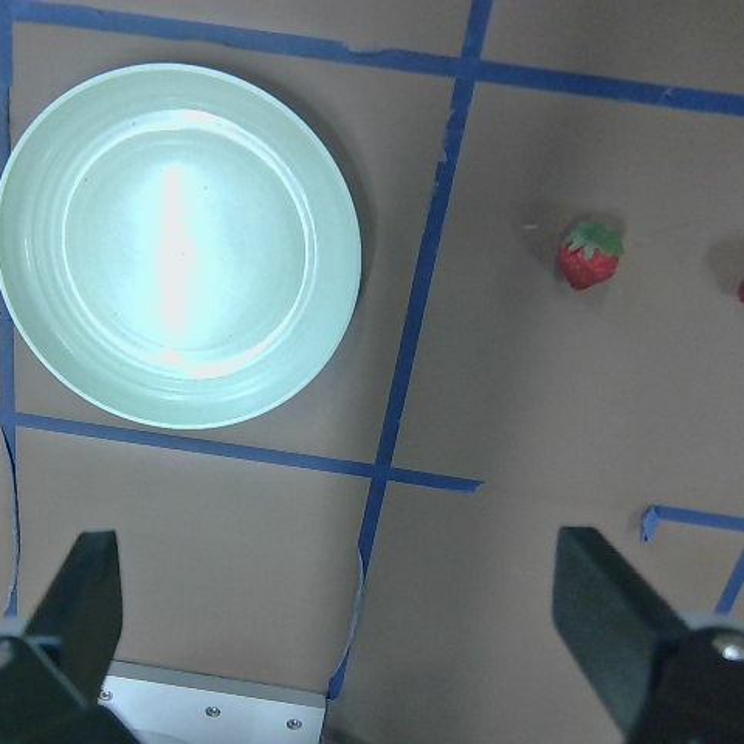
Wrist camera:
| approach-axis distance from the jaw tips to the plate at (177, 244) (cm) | 25.3 |
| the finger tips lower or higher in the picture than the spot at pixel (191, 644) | higher |
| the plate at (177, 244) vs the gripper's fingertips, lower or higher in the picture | higher |
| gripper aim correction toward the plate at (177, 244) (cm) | 7.5 to the left / 5.7 up |
